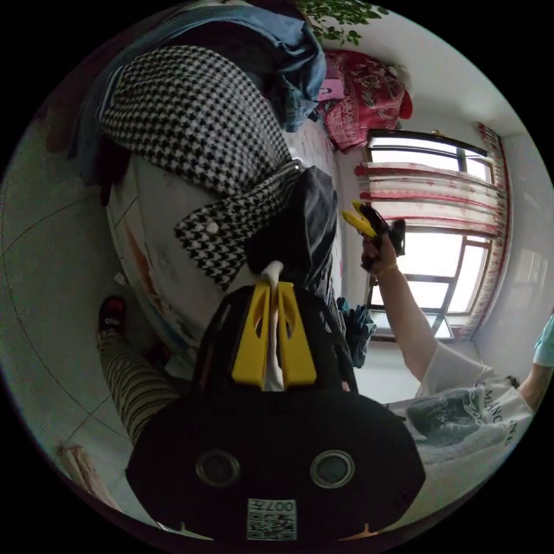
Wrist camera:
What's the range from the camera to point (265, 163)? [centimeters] about 17.4 centimeters
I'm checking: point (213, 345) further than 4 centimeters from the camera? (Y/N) Y
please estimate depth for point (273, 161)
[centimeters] about 18.9 centimeters
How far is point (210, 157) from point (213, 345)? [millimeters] about 151 millimeters
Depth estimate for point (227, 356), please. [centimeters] about 6.7 centimeters
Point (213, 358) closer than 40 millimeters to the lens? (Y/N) N
